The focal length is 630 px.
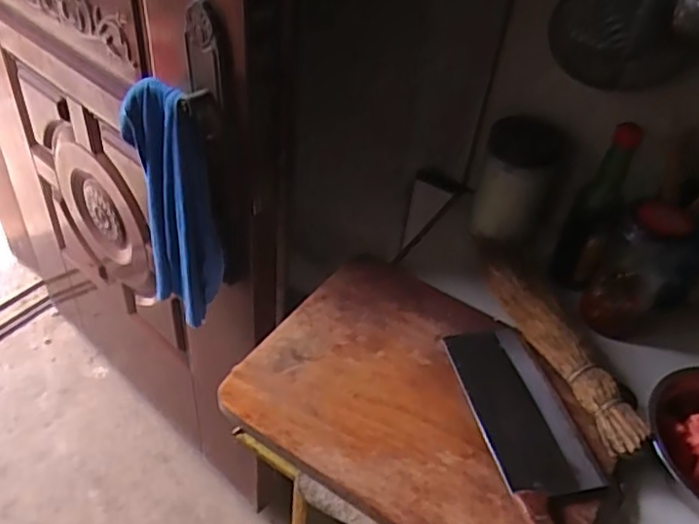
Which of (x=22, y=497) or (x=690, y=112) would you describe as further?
(x=22, y=497)

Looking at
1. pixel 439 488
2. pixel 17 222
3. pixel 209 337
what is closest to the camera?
pixel 439 488

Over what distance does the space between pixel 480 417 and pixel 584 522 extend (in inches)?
5.77

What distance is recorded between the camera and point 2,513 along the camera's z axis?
1432mm

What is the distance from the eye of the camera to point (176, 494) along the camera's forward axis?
1.552 m

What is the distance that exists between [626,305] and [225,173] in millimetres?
560

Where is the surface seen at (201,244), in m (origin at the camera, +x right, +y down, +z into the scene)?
(-0.213, -0.024, 0.903)

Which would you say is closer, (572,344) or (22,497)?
(572,344)

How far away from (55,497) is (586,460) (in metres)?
1.259

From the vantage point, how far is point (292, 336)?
0.760 meters

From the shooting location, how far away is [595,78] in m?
0.844

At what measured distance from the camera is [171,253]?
3.045 ft

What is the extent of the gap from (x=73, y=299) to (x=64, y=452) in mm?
502

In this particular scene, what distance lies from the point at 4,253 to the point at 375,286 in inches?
65.99

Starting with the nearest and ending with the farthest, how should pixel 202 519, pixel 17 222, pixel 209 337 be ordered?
1. pixel 209 337
2. pixel 202 519
3. pixel 17 222

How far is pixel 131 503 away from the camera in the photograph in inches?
58.46

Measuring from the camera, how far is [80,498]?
1.470 meters

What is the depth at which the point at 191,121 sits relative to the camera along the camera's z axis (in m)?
0.771

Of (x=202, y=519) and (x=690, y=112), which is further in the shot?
(x=202, y=519)

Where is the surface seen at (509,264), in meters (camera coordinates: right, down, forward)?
(0.246, 0.004, 0.965)

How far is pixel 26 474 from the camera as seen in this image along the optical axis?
1522mm

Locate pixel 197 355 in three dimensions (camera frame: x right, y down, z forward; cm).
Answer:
(-33.3, 20.3, 137.4)

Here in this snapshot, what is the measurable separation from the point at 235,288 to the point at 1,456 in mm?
817
